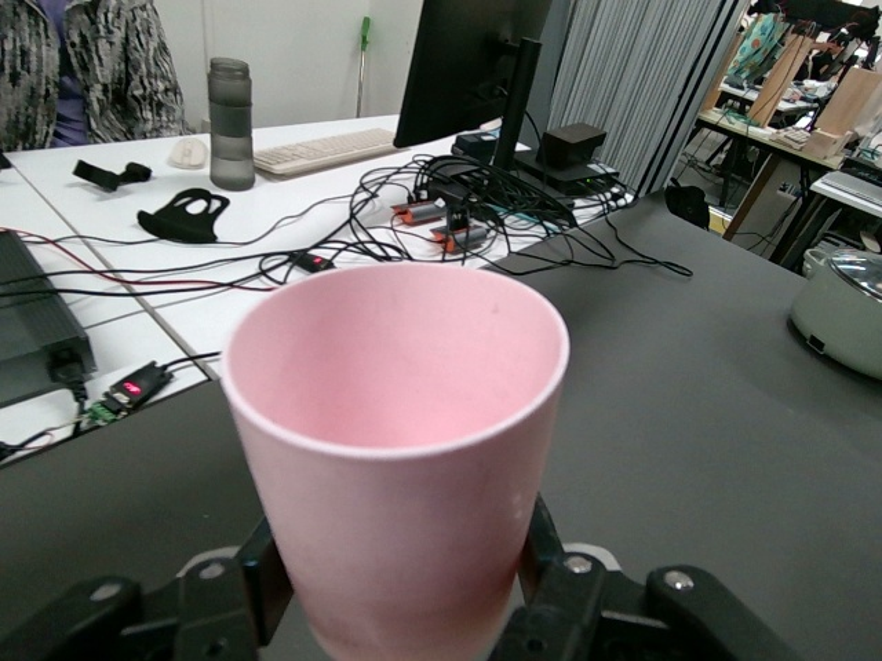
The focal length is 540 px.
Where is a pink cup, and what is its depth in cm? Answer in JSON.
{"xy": [393, 389], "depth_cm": 15.0}
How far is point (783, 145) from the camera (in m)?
2.255
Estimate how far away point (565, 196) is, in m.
1.209
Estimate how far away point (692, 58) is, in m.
1.177
